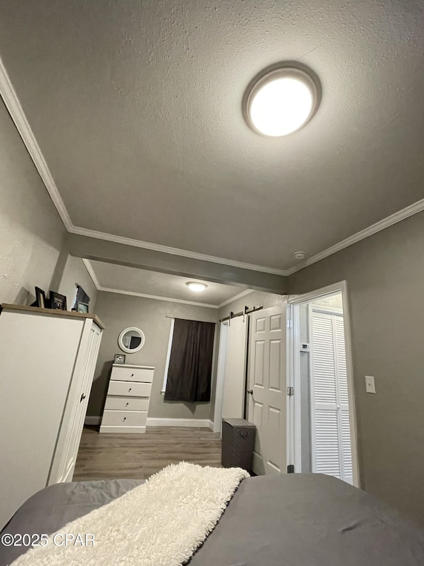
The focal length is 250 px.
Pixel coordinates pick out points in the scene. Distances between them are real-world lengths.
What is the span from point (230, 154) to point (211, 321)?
4.44m

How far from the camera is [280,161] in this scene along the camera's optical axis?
1535 millimetres

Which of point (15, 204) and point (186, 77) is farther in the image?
point (15, 204)

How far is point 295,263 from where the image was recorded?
2963 millimetres

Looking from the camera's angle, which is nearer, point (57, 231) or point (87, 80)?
point (87, 80)

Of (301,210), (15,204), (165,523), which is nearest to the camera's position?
(165,523)

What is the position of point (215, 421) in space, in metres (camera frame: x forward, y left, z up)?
(4.84, -0.07, -2.65)

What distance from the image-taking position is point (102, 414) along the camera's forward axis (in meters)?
4.51

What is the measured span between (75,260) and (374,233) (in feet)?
10.2

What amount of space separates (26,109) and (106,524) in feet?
6.20

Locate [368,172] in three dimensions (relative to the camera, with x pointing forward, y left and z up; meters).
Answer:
(1.57, -0.98, 0.68)

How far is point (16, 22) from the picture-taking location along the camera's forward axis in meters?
0.98

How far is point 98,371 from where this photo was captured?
15.4 ft

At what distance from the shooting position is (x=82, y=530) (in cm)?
80

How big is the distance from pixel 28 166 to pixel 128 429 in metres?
4.18

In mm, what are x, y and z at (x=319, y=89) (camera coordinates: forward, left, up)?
(1124, -480, 860)

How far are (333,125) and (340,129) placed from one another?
1.8 inches

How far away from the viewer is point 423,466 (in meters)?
1.53

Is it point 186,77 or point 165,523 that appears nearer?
point 165,523

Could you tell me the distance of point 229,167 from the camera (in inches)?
64.1

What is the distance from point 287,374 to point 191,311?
3050mm

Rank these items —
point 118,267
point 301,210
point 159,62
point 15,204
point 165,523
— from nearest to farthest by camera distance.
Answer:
point 165,523, point 159,62, point 15,204, point 301,210, point 118,267

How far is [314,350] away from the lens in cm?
307
